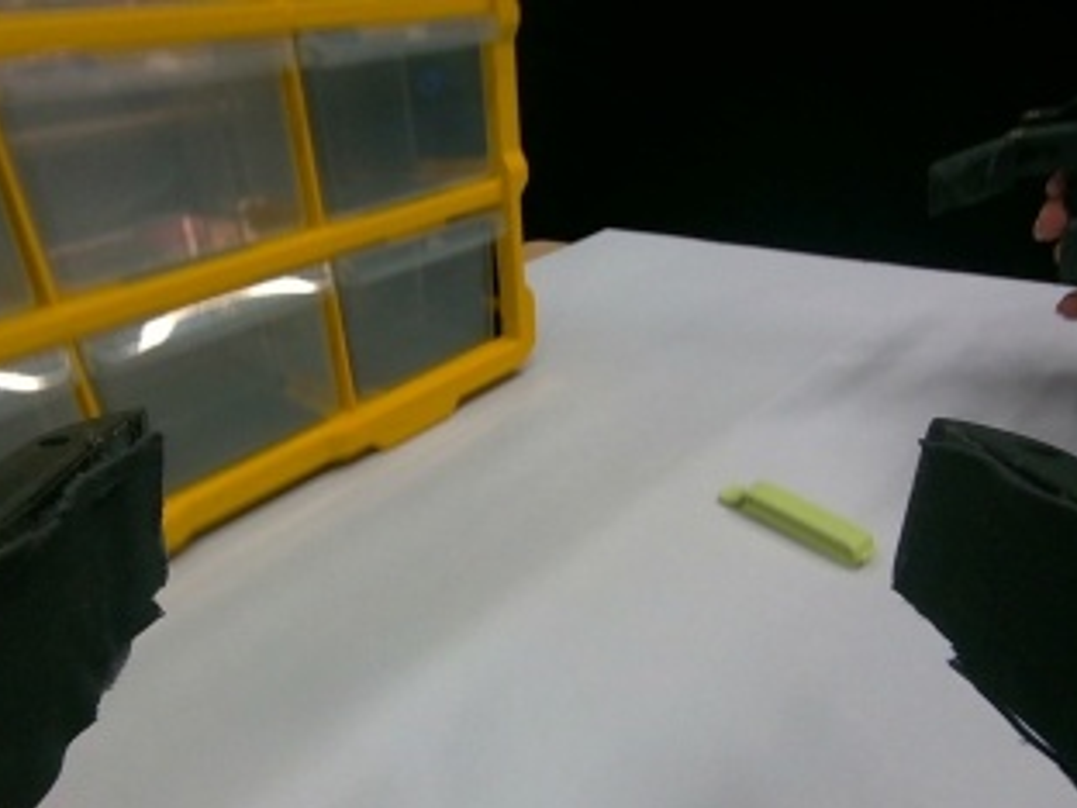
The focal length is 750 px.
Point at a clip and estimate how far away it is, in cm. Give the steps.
Position in the image: (799, 519)
Endpoints: (732, 486), (871, 555)
Span in the image = sqrt((871 - 732)^2 + (555 - 486)^2) = 155 px
Physical span: about 6.0 cm
Depth = focal length * physical span / span in the image = 750 * 6.0 / 155 = 29.0 cm
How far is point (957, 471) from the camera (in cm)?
8.3
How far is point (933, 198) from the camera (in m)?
0.36
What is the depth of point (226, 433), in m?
0.34
